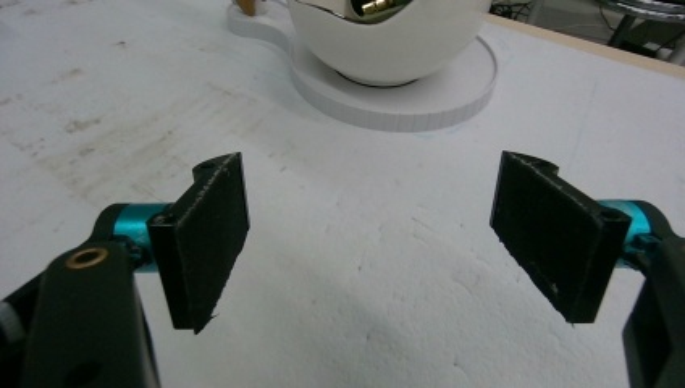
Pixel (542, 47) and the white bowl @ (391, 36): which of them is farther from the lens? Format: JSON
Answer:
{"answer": "pixel (542, 47)"}
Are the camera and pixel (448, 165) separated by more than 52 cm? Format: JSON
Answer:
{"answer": false}
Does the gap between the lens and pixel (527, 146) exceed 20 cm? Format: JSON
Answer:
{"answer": true}
